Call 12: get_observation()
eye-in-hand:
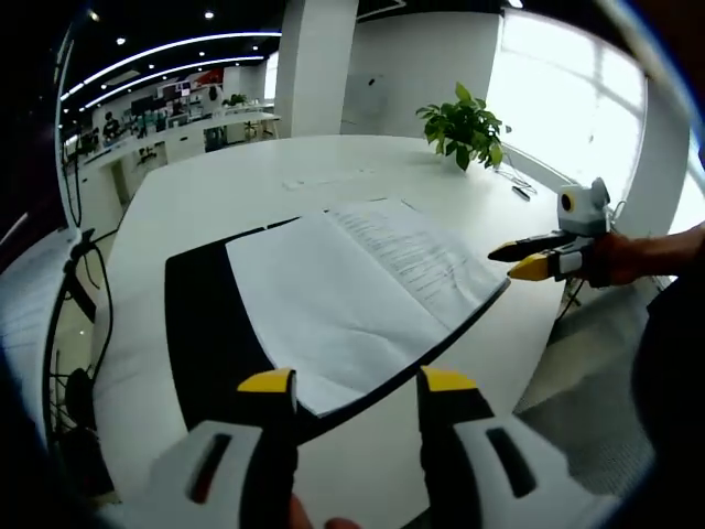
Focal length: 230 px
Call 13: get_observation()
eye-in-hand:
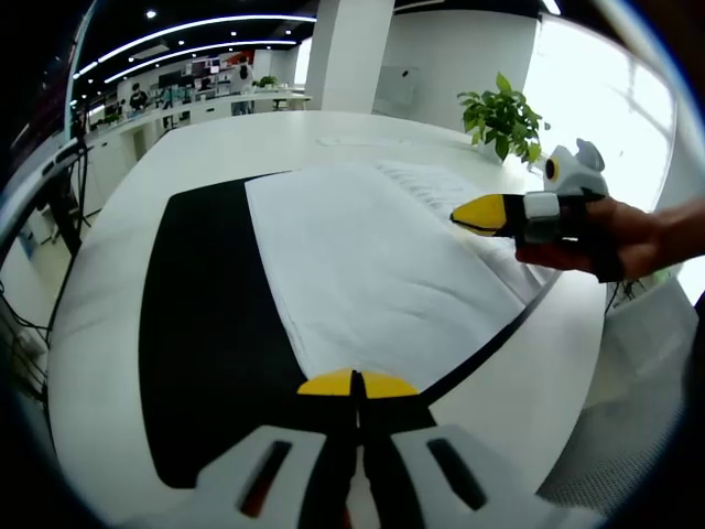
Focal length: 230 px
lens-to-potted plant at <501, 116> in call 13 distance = 610 mm
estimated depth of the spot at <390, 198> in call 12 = 507 mm
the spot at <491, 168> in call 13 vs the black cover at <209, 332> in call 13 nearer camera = The black cover at <209, 332> in call 13
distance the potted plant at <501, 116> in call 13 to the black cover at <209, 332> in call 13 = 1011 mm
